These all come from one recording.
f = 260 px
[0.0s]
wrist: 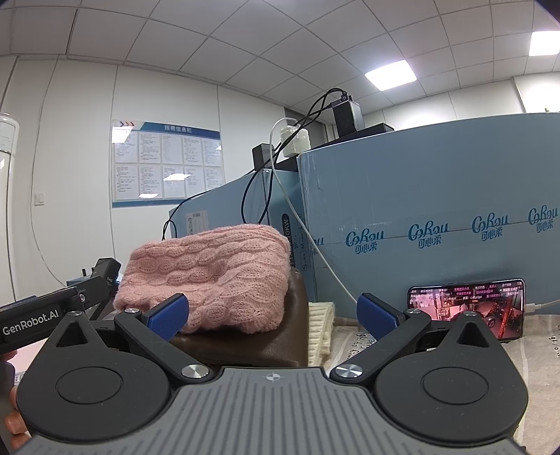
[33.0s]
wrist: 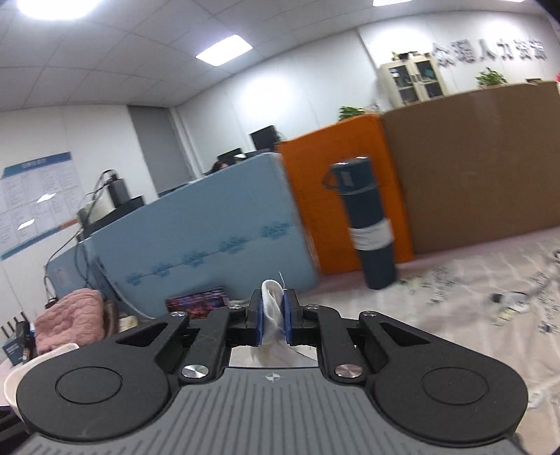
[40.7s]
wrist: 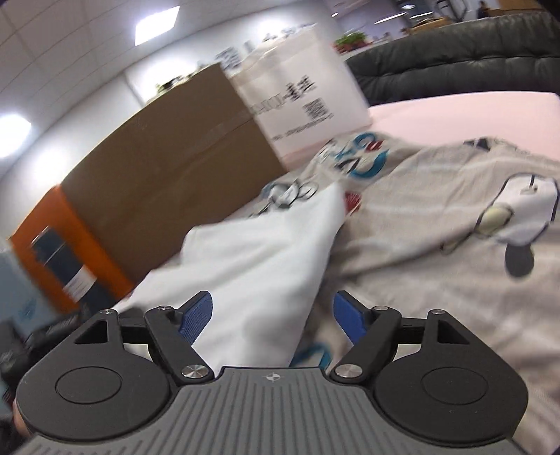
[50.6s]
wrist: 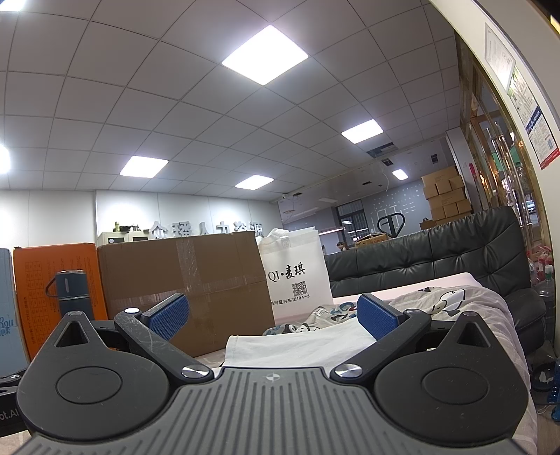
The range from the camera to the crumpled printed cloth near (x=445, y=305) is 33.0 cm.
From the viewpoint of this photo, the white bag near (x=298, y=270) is 77.9 cm away.
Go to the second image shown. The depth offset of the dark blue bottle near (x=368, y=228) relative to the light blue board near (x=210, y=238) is -10.0 cm.
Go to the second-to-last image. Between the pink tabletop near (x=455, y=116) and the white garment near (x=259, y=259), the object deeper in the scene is the pink tabletop.
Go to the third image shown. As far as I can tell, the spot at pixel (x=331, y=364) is 14.4 cm from the camera.
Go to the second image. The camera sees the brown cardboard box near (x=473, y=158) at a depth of 33.2 cm.
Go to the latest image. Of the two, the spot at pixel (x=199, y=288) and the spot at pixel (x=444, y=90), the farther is the spot at pixel (x=444, y=90).
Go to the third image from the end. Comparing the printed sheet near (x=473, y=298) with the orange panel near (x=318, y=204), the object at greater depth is the orange panel.
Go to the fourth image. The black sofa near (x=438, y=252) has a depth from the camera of 135.9 cm.
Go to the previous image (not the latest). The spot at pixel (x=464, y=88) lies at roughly 87.2 cm from the camera.
